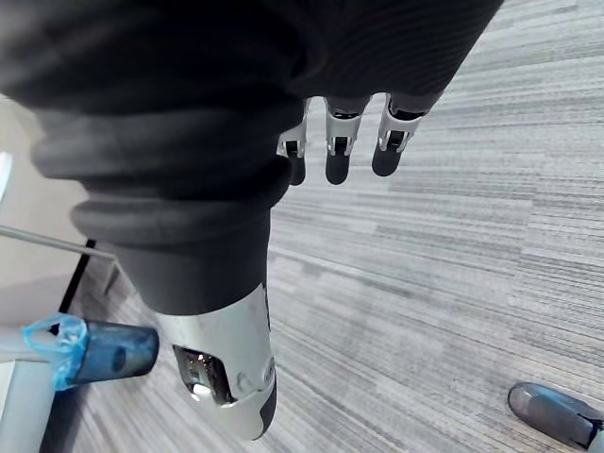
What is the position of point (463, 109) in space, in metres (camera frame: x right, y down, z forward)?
(0.395, -0.298, 0.663)

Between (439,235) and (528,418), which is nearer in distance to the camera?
(528,418)

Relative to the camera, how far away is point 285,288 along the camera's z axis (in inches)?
32.56

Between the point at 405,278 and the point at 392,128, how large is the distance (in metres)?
0.55

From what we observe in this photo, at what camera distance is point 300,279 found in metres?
0.80

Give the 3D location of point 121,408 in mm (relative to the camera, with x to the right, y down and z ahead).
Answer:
(-701, 695, 1143)

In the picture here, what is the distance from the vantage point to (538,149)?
0.55 meters

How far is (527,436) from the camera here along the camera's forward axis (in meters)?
0.44

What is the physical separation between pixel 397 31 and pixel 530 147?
69.5 cm

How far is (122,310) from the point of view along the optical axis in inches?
55.15

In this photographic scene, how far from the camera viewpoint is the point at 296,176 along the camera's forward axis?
0.17 m

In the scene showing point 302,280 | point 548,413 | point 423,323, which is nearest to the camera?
point 548,413

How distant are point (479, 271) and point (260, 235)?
0.61m

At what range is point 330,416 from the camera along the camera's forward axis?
626 mm

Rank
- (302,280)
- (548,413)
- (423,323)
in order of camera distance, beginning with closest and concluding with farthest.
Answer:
(548,413) → (423,323) → (302,280)

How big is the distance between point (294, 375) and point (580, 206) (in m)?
0.68

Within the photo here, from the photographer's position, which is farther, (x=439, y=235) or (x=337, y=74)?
(x=439, y=235)

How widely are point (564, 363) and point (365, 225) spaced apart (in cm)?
44.0

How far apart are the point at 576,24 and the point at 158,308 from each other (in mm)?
928

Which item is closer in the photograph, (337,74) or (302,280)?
(337,74)

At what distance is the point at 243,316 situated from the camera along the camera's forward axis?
0.228ft

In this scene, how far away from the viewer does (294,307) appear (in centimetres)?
78.2

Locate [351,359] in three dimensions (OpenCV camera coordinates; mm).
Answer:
(128, 276, 640)
